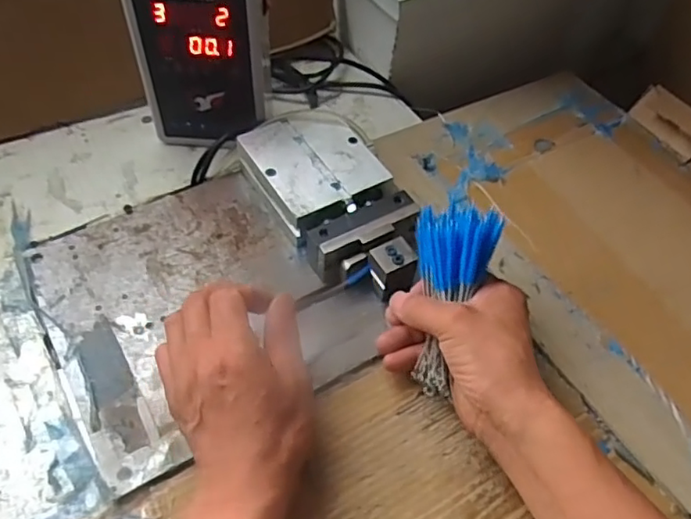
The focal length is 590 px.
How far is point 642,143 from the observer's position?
0.640 metres

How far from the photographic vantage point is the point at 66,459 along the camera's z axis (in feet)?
1.305

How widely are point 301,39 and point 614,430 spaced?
50.6 cm

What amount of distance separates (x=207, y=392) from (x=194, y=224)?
20.3cm

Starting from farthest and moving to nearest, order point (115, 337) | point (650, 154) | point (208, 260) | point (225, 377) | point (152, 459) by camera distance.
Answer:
1. point (650, 154)
2. point (208, 260)
3. point (115, 337)
4. point (152, 459)
5. point (225, 377)

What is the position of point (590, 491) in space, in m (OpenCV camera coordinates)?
(0.139, 0.131, 0.334)

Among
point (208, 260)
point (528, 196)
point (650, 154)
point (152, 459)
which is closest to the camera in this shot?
point (152, 459)

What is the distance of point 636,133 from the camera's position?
0.648 metres

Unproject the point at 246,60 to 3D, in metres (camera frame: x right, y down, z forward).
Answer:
(-0.085, -0.171, 0.506)

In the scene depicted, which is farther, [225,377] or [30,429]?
[30,429]

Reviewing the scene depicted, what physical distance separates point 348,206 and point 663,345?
0.916 feet

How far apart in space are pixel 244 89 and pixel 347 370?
27.0 centimetres

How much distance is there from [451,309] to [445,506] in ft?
0.428

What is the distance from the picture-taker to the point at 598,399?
0.443 m

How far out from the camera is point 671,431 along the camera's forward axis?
16.97 inches

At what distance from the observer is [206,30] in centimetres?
48.7

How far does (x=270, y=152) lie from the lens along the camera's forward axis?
518 millimetres

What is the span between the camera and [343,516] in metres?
0.380

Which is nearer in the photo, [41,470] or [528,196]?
[41,470]

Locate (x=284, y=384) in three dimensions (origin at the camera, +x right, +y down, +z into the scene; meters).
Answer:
(-0.038, 0.077, 0.362)

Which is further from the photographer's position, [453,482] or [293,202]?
[293,202]

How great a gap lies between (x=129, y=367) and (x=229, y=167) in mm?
217

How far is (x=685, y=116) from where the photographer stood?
2.036ft
